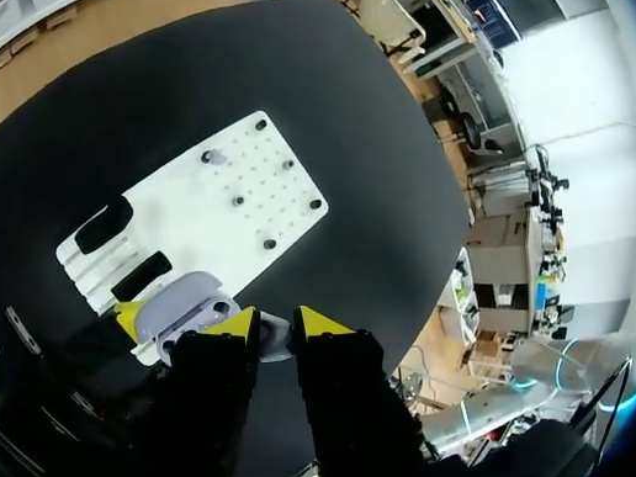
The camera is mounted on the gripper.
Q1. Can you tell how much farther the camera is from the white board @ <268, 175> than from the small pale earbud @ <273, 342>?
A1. About 19.6 centimeters.

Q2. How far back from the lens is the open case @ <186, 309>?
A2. It's 10.2 centimeters away.

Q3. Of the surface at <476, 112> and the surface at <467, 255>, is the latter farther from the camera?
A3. no

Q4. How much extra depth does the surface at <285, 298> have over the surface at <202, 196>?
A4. 5.7 centimeters, approximately.

